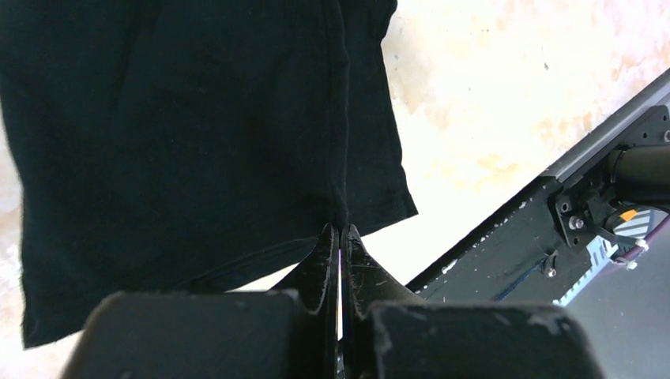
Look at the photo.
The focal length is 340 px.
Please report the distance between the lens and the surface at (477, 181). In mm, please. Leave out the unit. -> 288
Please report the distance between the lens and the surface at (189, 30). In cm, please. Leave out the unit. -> 18.0
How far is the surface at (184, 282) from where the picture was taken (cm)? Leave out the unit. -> 19.3
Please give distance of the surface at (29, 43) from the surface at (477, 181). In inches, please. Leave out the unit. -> 11.8
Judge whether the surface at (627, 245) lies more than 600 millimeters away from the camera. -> no
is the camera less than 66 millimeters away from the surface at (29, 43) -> no
